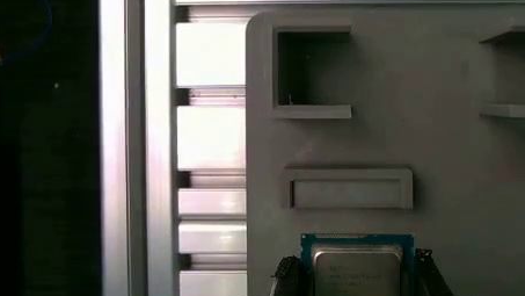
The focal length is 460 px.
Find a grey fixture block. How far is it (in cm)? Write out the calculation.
Location: (313, 188)
Edge pixels: (286, 188), (413, 188)
Span in the image = 413 - 286 = 127 px
Real span ≈ 5.6 cm
Distance = focal length × real span / span in the image = 460 × 5.6 / 127 = 20.3 cm
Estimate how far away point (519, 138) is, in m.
0.214
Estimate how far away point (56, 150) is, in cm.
109.6
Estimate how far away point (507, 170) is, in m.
0.214
